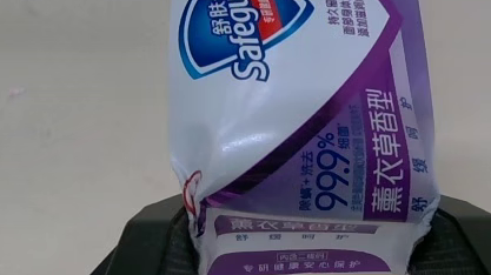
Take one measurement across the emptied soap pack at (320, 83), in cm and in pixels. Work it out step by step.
Real size ≈ 4.9 cm
Endpoints: (170, 83), (429, 83)
Size in the image = 429 − 170 = 259 px
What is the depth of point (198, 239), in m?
0.09
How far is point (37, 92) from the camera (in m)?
0.15
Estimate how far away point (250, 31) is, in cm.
8.6
